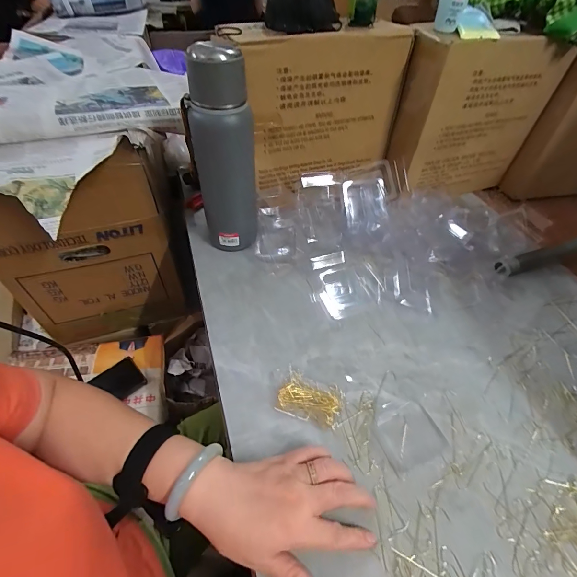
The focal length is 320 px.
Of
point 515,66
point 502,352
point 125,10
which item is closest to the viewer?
point 502,352

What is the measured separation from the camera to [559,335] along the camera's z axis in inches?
18.14

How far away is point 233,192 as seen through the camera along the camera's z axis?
0.506 m

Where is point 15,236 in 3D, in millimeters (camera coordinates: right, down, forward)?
(-473, -90, 558)

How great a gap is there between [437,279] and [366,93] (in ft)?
1.061

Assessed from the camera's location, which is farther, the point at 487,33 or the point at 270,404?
the point at 487,33

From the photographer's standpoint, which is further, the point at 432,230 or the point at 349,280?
the point at 432,230

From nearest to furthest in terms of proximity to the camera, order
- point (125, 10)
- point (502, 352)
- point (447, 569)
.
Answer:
point (447, 569) → point (502, 352) → point (125, 10)

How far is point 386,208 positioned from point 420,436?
1.225ft

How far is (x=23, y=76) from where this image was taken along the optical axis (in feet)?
2.291

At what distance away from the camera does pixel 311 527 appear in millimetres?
272

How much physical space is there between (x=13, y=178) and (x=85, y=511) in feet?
1.342

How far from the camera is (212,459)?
289 mm

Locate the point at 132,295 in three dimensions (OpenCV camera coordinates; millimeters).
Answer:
(-367, 17, 757)

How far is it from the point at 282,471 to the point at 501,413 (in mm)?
270

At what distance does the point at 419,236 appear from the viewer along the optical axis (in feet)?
1.820

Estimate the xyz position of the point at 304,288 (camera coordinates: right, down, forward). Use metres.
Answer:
(0.024, 0.000, 0.500)

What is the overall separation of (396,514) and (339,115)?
0.558 m

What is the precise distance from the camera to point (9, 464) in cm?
22.3

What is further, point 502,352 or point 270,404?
point 502,352

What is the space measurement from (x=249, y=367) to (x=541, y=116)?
2.340 feet

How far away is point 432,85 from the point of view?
487 millimetres

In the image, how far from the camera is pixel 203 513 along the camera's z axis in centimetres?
26.6
